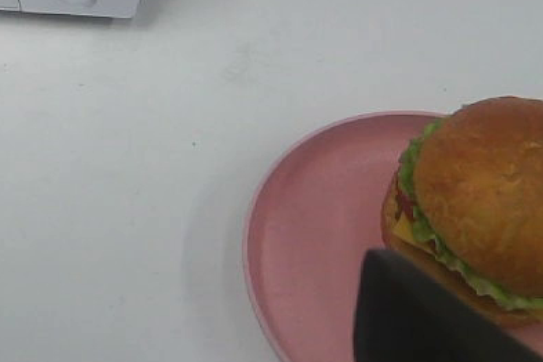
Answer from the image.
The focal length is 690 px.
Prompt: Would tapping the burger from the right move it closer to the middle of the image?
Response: Yes

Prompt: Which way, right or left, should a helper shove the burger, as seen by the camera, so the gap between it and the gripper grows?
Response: Right

